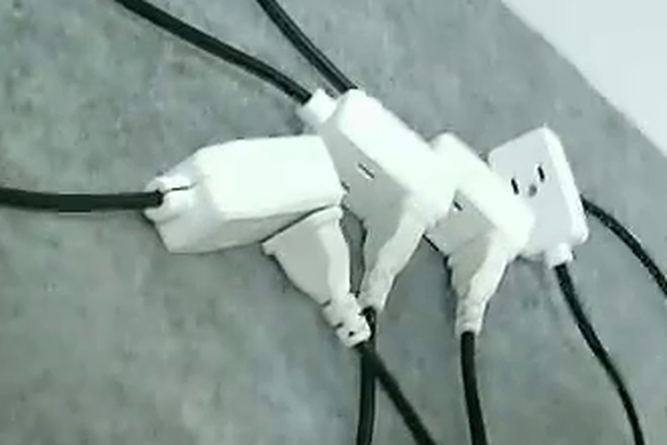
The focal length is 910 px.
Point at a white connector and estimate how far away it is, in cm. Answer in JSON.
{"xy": [478, 239], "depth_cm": 32.8}
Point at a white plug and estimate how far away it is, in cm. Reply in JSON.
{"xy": [235, 193], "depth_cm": 22.9}
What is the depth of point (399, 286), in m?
0.313
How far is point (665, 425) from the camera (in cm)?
42.7
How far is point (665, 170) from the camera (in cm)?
56.6
